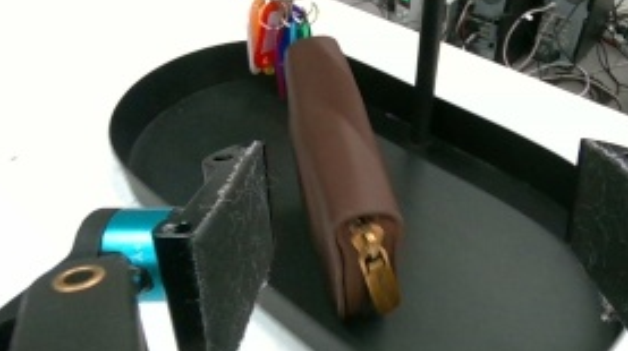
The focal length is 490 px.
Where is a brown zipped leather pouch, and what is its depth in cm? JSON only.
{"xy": [341, 177], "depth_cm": 17.2}
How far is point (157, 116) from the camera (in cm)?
31.1
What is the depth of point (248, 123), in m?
0.314
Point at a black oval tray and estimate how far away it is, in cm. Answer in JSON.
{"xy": [470, 304], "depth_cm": 22.5}
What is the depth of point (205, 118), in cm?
31.4
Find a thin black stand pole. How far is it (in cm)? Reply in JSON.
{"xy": [431, 21], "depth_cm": 24.5}
